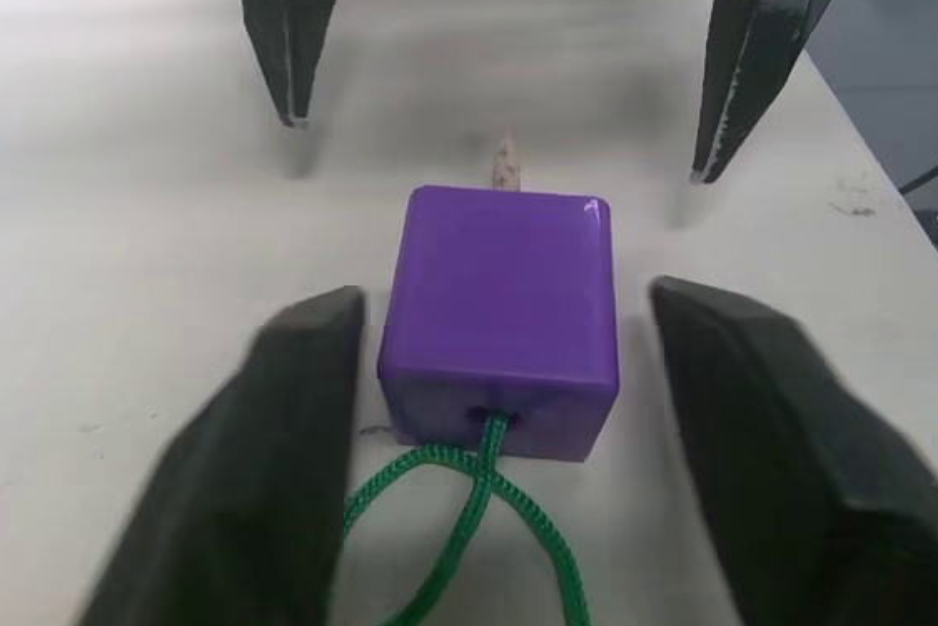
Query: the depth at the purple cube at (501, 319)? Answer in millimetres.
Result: 84 mm
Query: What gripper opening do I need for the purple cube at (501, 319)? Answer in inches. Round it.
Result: 1 in
